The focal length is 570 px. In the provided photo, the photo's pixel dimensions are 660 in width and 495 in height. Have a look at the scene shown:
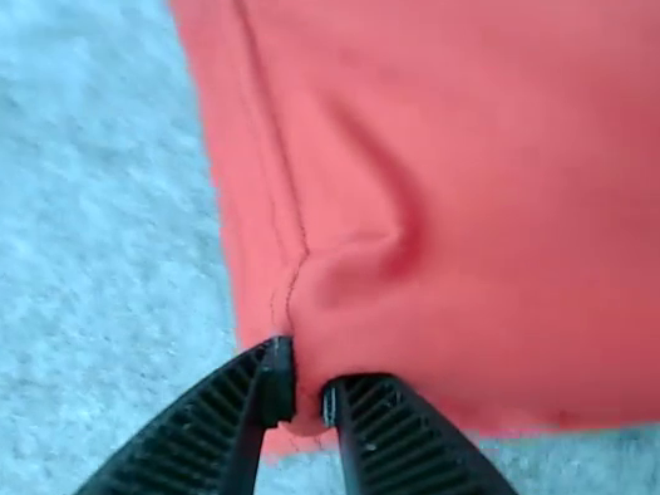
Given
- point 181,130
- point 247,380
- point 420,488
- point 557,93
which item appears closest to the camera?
point 420,488

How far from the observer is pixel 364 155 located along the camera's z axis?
0.145 m

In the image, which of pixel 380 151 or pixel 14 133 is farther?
pixel 14 133

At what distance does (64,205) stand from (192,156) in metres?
0.044

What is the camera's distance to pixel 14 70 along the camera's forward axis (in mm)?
170

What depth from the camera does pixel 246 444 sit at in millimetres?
102

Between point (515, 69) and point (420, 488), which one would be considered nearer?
point (420, 488)

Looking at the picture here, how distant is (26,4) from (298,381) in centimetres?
13.6

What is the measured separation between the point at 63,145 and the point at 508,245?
130 mm

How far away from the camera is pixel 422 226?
144 mm

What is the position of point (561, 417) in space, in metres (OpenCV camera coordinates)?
(0.059, 0.044, 0.147)

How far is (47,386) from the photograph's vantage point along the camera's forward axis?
0.592 ft

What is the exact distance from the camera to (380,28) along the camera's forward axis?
5.65 inches

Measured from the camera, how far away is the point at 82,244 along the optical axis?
0.567 ft

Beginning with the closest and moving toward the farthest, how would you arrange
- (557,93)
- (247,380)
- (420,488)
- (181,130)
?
(420,488) → (247,380) → (557,93) → (181,130)

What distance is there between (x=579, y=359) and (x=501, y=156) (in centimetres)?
5.3

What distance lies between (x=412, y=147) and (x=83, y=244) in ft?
0.336

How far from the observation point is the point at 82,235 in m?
0.173

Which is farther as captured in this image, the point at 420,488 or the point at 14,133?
the point at 14,133

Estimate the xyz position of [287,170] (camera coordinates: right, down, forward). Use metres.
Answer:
(-0.011, -0.020, 0.149)

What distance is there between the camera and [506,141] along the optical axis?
14.1 cm

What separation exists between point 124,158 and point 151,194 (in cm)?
1.3

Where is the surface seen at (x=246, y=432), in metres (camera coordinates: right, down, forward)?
(-0.015, 0.034, 0.103)
